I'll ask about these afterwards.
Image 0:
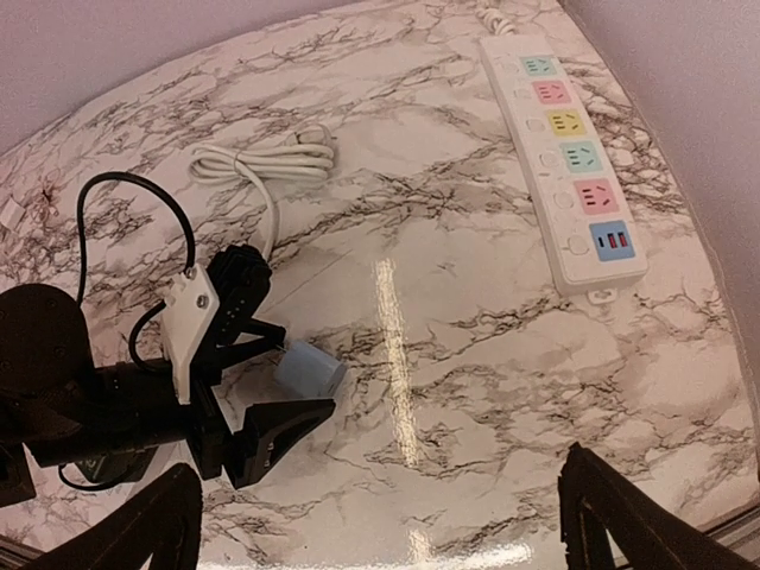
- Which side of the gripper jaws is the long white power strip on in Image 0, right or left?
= right
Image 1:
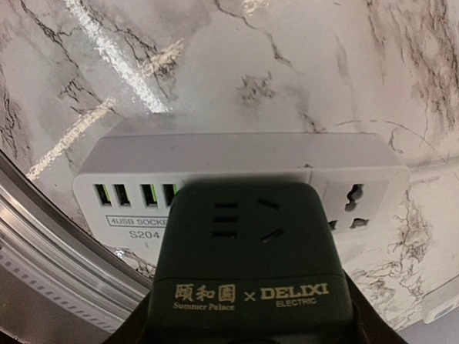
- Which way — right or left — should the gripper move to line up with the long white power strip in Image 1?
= left
